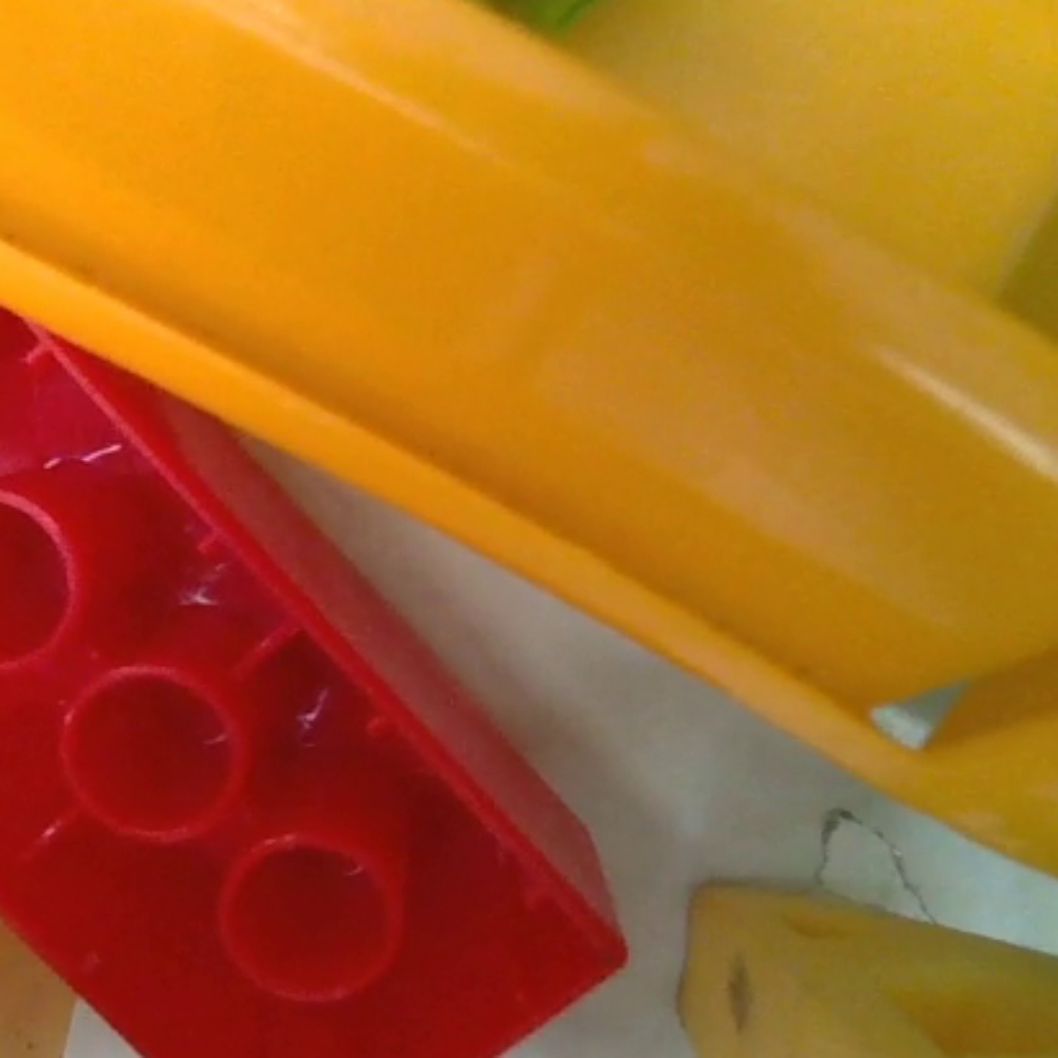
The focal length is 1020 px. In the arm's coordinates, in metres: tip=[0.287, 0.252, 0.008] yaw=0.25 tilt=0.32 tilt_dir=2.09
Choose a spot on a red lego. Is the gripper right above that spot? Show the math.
Red lego: at (14, 572)
Going straight down, the gripper lands at: (385, 916)
Gap right in the picture ≈ -0.027 m
Gap up in the picture ≈ 0.035 m
Picture right, in the arm's axes = (cos(yaw), sin(yaw)) = (cos(0.25), sin(0.25)) = (0.969, 0.247)
Picture up, in the arm's axes = (-sin(yaw), cos(yaw)) = (-0.247, 0.969)
Move = gap right × picture right + gap up × picture up = -0.027 × (0.969, 0.247) + 0.035 × (-0.247, 0.969) = (-0.035, 0.027) m
Goal = tip + move = (0.287, 0.252) + (-0.035, 0.027) = (0.252, 0.279) m
Distance to move = √((-0.035)² + 0.027²) = 0.044 m
Lined up (within 0.02 m)? 0.044 ≥ 0.02, so no
